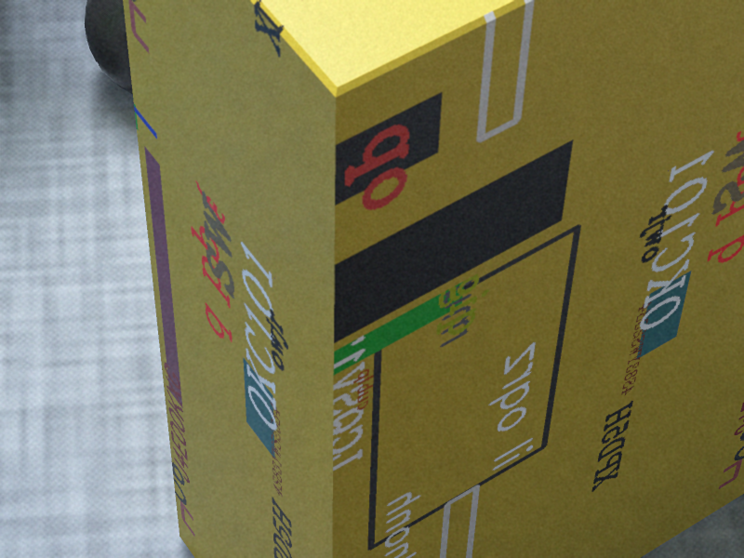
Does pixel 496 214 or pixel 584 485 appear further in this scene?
pixel 584 485

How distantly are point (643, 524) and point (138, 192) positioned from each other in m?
0.157

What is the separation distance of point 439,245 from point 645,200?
47 millimetres

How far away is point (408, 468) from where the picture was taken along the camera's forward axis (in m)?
0.375

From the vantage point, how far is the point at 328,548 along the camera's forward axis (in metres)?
0.381

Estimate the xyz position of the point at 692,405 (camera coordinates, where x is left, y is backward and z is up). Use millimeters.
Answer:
(-64, -431, -25)

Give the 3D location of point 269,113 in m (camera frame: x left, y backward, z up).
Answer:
(0.015, -0.308, 0.024)

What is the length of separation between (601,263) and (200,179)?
0.228 ft

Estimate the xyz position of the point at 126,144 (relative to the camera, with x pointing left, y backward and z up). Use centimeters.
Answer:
(6.2, -54.5, 3.4)

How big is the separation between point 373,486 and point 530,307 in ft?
0.140

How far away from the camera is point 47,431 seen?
0.493 m

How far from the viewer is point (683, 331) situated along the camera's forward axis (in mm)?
403

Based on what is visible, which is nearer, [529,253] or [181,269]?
[529,253]

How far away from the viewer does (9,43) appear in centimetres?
56.5

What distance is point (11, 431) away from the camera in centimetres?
49.3

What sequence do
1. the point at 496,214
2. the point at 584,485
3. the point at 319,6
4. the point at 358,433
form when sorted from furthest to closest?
the point at 584,485
the point at 358,433
the point at 496,214
the point at 319,6

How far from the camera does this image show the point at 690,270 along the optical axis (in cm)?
38.6

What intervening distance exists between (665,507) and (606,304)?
10.0 cm

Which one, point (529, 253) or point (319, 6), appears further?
point (529, 253)

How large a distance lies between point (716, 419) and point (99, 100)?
0.194 metres

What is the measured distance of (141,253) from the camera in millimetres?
524

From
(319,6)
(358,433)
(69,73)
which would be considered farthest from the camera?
(69,73)

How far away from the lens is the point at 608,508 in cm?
44.3
